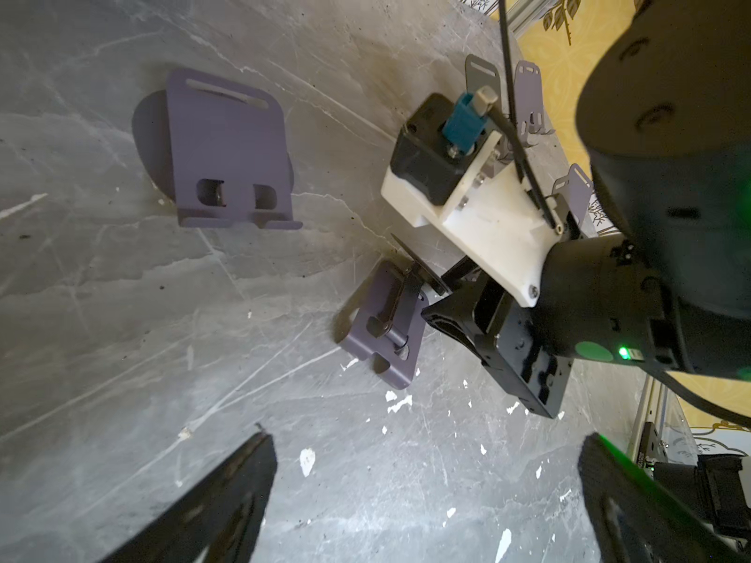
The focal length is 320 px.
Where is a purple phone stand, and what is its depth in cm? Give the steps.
Pixel: (233, 178)
Opposite edges: (227, 80), (239, 221)
Size in the image = √((239 - 227)² + (221 - 80)²) = 142 px
Physical size ≈ 7.6 cm
Depth = focal length · physical size / size in the image = 320 · 7.6 / 142 = 17.1 cm
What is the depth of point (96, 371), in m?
0.14
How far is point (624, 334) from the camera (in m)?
0.13
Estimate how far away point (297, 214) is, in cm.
21.9
